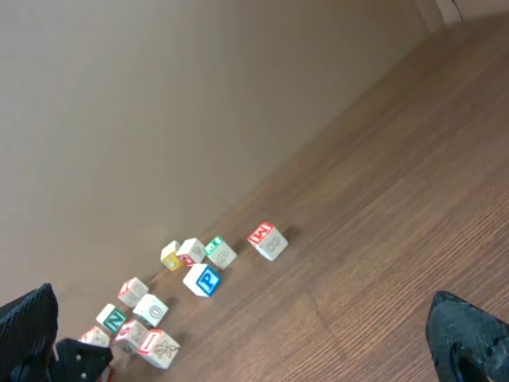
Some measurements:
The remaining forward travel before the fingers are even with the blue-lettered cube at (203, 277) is 0.316 metres.
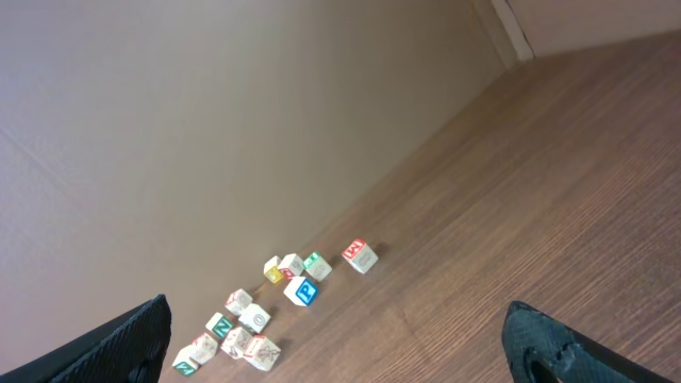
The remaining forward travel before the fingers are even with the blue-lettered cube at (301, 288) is 0.315 metres.
